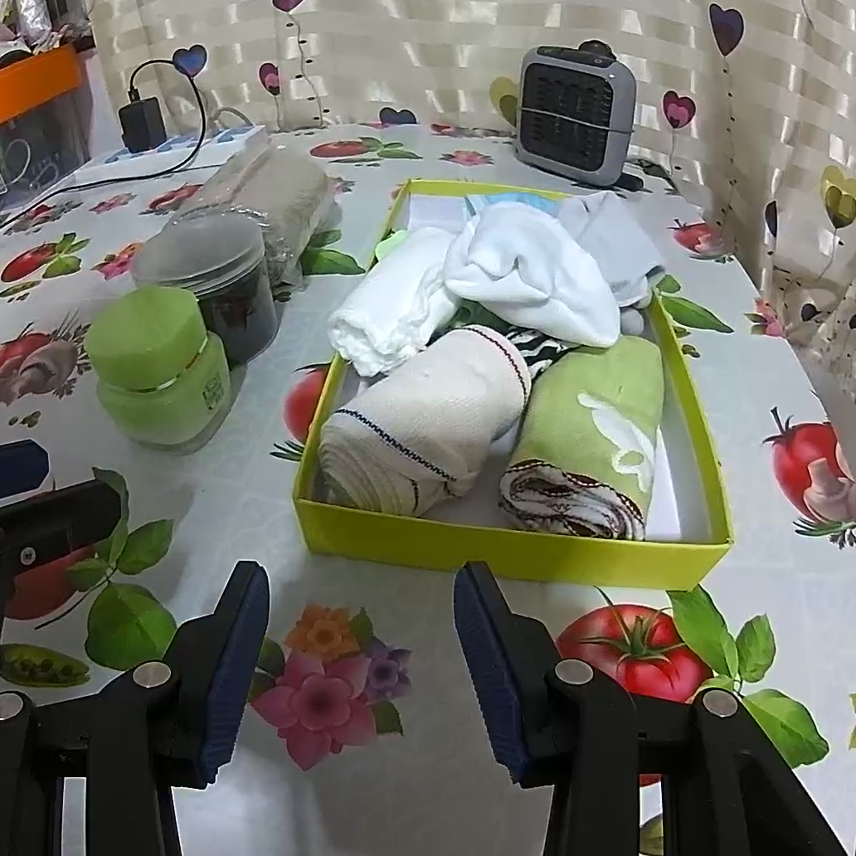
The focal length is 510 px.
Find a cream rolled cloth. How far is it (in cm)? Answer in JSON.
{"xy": [427, 422], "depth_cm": 16.1}
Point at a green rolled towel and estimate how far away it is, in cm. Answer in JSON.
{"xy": [601, 430], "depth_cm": 16.4}
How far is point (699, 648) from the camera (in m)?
0.143
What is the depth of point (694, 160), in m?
0.458
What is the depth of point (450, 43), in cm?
44.5
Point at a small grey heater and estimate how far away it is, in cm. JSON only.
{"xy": [576, 107], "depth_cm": 36.0}
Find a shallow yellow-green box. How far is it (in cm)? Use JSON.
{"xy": [514, 547], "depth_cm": 15.4}
